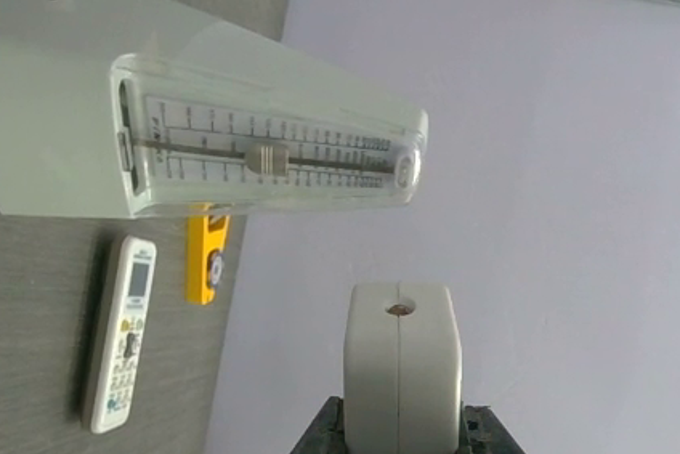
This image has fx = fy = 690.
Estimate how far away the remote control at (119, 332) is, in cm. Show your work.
Actual size ≈ 13.1 cm
Endpoints: (103, 432), (136, 237)
Apparent size = √((136 − 103)² + (432 − 237)²) = 198 px
Distance from the camera = focal length × actual size ÷ apparent size = 690 × 13.1 ÷ 198 = 45.7 cm
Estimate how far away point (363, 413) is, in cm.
11.5
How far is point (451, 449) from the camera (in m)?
0.118
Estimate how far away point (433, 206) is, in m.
0.867
